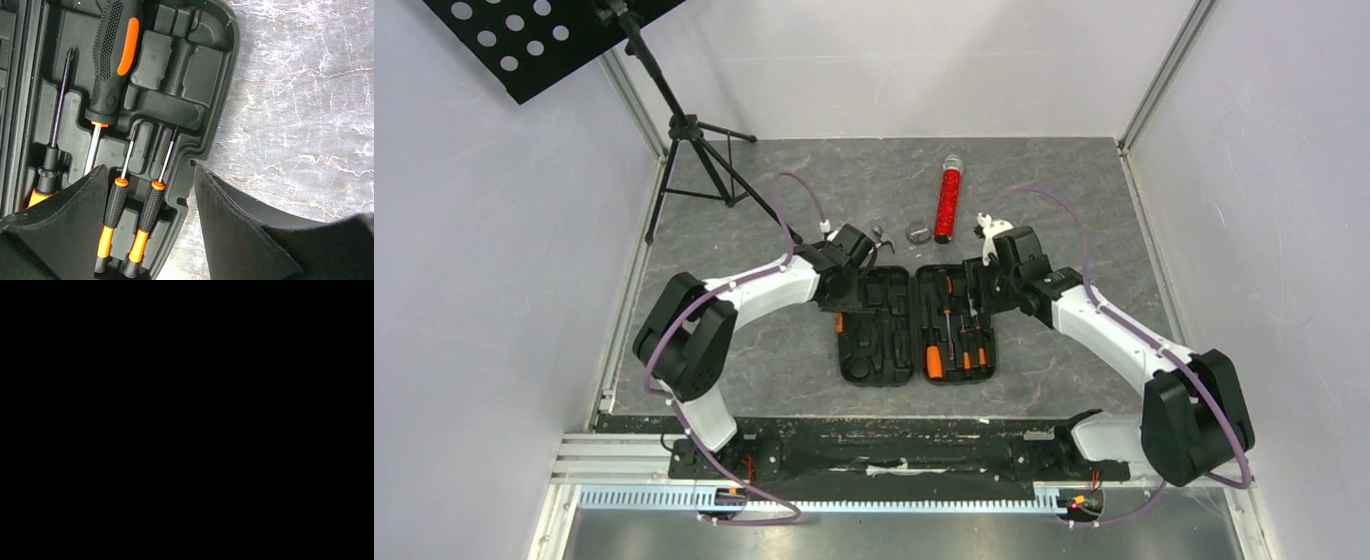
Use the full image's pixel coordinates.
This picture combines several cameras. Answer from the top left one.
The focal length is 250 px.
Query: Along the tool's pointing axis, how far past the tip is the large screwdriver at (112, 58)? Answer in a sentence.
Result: Along the gripper's pointing direction, the large screwdriver at (112, 58) lies ahead of the fingertips by 7.8 cm.
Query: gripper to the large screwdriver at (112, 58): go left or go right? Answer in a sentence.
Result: Compared with the jaws, the large screwdriver at (112, 58) is off to the left.
